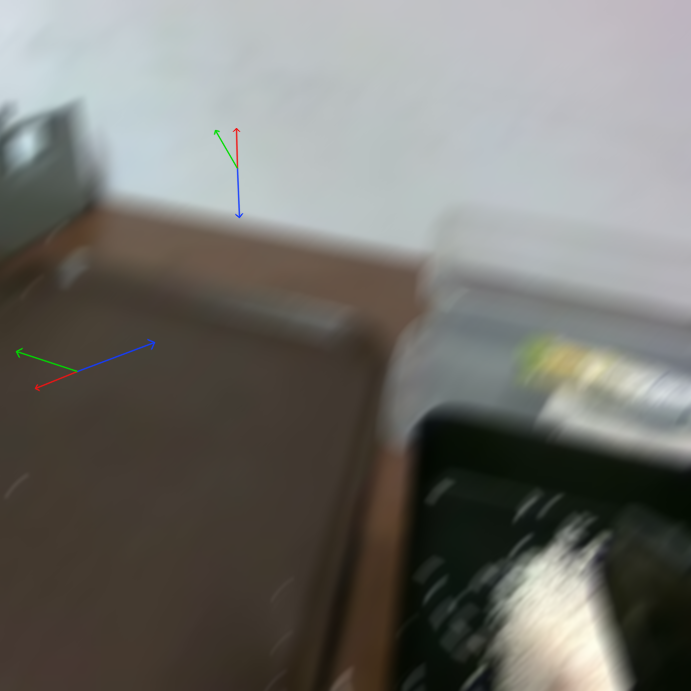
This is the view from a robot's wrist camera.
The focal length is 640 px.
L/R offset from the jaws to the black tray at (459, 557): 8.9 cm right
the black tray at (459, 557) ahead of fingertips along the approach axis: 16.7 cm
